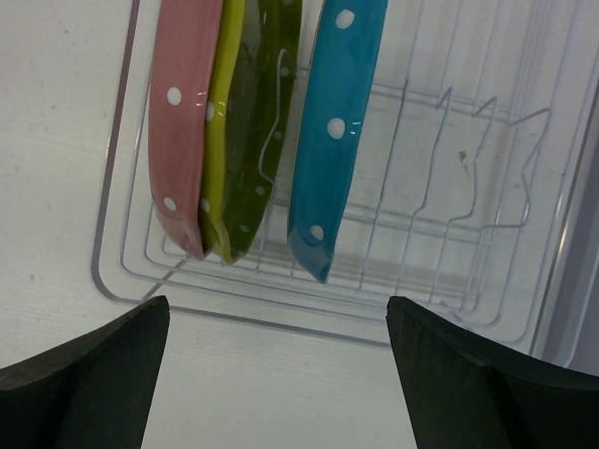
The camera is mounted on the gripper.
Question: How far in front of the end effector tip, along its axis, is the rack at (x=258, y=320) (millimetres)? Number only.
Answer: 105

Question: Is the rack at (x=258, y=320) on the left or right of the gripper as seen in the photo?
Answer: left

